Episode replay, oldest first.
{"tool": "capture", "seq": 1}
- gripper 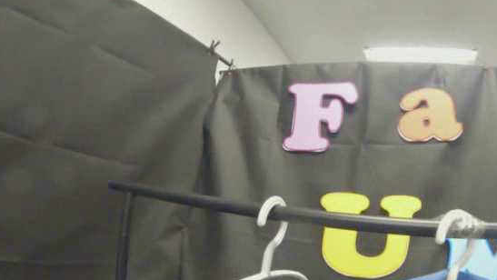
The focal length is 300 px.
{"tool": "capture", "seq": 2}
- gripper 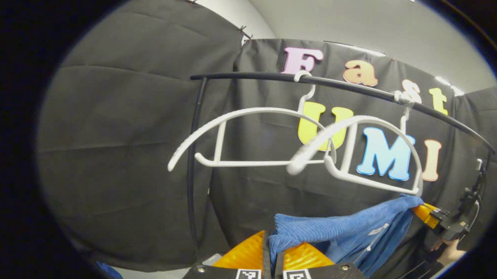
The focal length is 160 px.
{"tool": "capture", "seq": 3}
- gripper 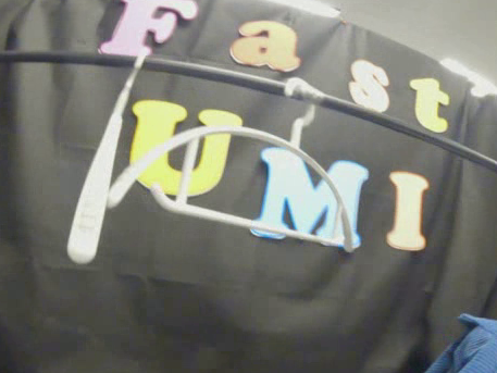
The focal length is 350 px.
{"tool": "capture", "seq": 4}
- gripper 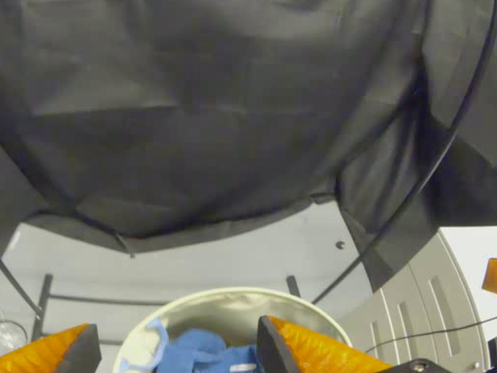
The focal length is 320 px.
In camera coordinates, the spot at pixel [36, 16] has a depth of 11.1 inches.
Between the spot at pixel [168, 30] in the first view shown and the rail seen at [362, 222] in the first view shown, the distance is 47.9 inches.
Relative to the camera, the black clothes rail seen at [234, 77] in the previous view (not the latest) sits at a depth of 14.0 inches.
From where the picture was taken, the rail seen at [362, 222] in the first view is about 10.0 inches away.
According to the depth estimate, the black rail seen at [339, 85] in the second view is 8.9 inches from the camera.
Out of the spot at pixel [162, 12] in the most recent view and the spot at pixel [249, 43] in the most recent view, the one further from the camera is the spot at pixel [249, 43] in the most recent view.
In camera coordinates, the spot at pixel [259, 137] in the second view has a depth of 37.7 inches.
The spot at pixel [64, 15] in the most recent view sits 11.7 inches from the camera.
